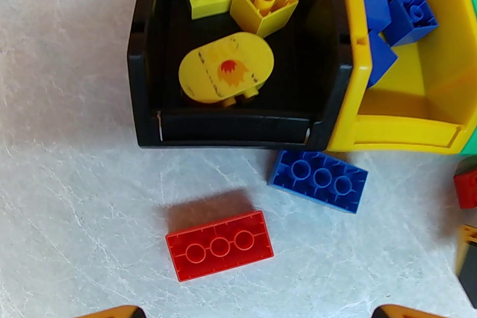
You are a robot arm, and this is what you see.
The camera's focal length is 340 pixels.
Discarding the one that sits lower in the picture, which of the yellow lego near x=264, y=3 or the blue brick near x=315, y=175 is kept? the yellow lego
If the blue brick near x=315, y=175 were nudged toward the picture's centre line, which way would it travel, right or left? left
If an object at the centre and the yellow bin near x=427, y=104 were listed from left to right, would the yellow bin near x=427, y=104 be listed before or after the centre object? after
